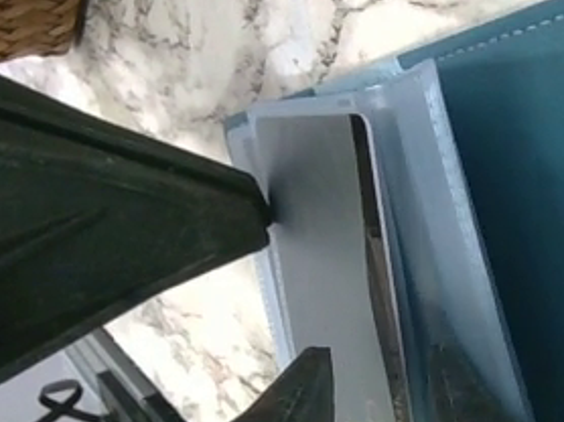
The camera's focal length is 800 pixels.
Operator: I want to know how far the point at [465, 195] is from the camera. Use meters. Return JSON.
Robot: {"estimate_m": 0.119}
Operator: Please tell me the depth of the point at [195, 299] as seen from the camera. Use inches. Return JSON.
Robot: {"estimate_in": 12.9}
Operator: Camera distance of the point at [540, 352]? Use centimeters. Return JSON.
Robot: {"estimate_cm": 11.9}
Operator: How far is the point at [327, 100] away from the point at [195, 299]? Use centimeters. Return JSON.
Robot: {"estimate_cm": 18.9}
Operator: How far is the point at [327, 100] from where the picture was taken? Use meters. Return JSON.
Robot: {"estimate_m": 0.152}
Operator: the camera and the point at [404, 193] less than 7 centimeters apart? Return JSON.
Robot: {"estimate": false}
